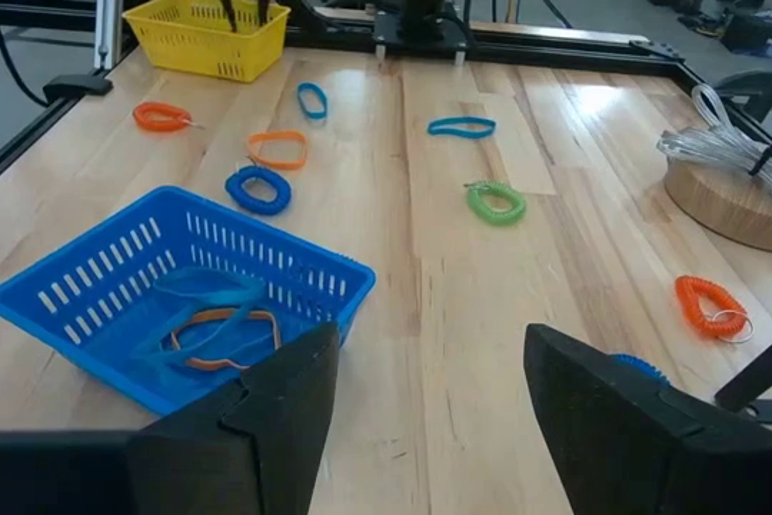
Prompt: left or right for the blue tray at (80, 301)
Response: Left.

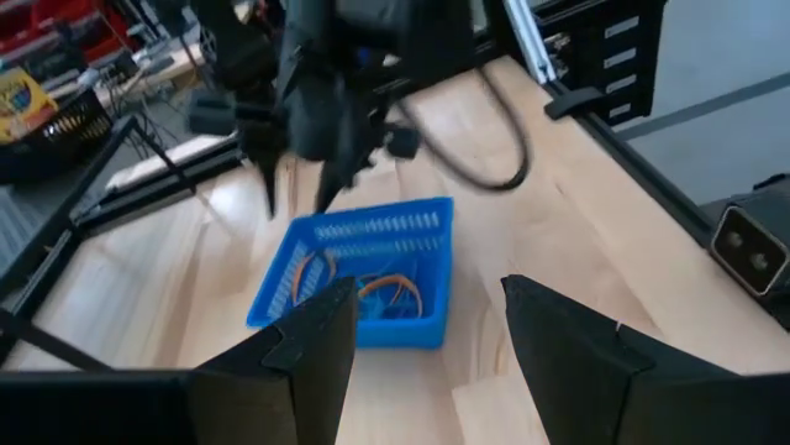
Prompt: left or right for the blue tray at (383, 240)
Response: Left.

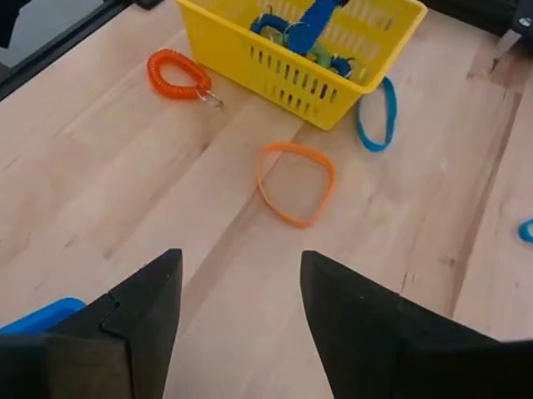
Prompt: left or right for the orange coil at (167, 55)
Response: Left.

